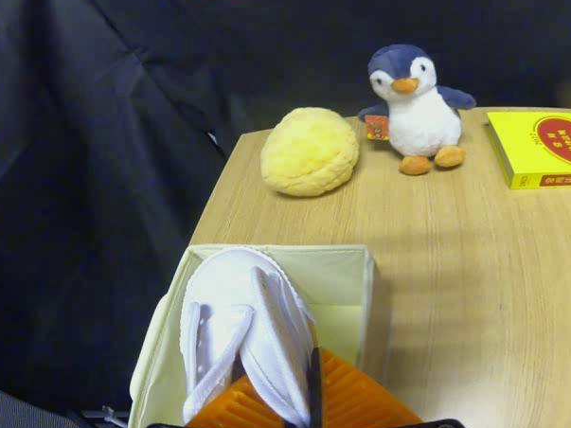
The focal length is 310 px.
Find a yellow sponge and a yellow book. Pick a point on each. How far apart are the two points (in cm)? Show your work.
Yellow sponge: at (312, 151), depth ≈ 44.0 cm
Yellow book: at (562, 150), depth ≈ 35.7 cm
Offset in the image plane ≈ 40.5 cm
Depth offset = 44.0 - 35.7 = 8.3 cm
Total distance = √(offset in the image plane² + depth offset²) = √(40.5² + 8.3²) = 41.3 cm
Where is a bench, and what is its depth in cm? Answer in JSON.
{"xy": [500, 288], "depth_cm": 32.3}
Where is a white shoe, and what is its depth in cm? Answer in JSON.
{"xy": [246, 326], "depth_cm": 12.1}
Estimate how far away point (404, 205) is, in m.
0.450
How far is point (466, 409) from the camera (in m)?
0.250
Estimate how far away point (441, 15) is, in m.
0.431
